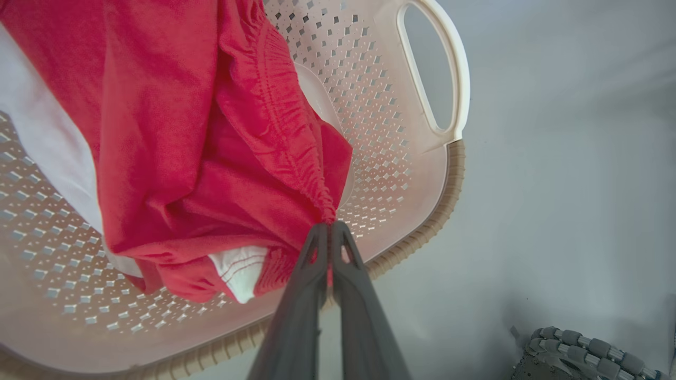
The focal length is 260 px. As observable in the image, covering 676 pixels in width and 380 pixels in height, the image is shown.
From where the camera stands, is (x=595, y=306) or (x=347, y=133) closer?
(x=347, y=133)

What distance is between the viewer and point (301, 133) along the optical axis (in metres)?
0.129

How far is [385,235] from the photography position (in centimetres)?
17.4

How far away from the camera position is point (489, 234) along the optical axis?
0.373 m

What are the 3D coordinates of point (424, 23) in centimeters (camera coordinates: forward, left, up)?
(35.5, -12.3, 22.4)

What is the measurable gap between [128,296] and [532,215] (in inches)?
20.38

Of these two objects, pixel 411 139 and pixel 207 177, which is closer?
pixel 207 177

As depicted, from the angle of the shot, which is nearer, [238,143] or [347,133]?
[238,143]

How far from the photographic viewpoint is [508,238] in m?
0.386

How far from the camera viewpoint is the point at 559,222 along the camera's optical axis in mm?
435

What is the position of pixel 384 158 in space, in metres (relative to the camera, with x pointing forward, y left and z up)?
(0.221, -0.041, 0.021)

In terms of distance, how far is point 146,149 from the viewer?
0.126m

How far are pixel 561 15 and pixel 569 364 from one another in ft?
2.061

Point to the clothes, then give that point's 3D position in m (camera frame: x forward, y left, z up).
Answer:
(200, 148), at (0.137, 0.072, 0.019)

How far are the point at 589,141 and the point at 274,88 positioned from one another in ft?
2.146

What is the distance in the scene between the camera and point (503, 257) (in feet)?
1.241

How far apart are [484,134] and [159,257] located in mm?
422

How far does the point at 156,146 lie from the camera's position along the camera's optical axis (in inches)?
5.07
